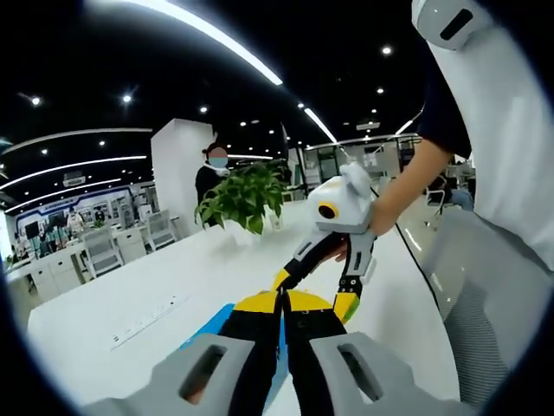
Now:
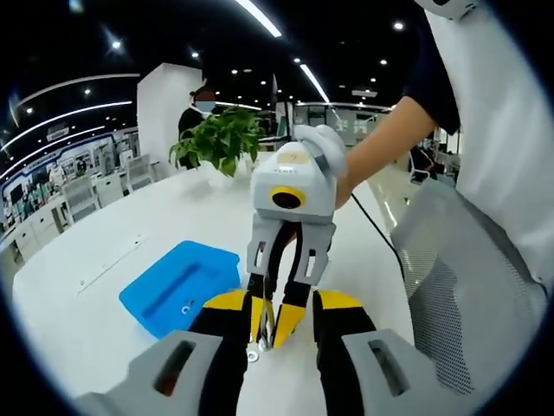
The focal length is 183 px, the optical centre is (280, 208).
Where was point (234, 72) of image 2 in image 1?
[242, 124]
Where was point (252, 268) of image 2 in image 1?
moved
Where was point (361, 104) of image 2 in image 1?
[367, 137]
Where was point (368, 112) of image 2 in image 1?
[374, 143]
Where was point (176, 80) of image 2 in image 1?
[187, 134]
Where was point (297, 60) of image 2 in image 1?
[300, 105]
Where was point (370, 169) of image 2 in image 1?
moved
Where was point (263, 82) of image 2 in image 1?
[271, 131]
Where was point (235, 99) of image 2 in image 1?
[247, 150]
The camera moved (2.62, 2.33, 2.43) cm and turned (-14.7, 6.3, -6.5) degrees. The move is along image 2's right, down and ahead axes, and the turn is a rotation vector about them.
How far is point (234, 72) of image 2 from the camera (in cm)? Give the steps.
Same point in image 1: (242, 124)
Lens distortion: too large to triangulate
Estimated depth ≈ 331.7 cm
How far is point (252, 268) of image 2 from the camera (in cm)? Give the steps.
Same point in image 1: it moved, so can't triangulate
Estimated depth ≈ 16.8 cm
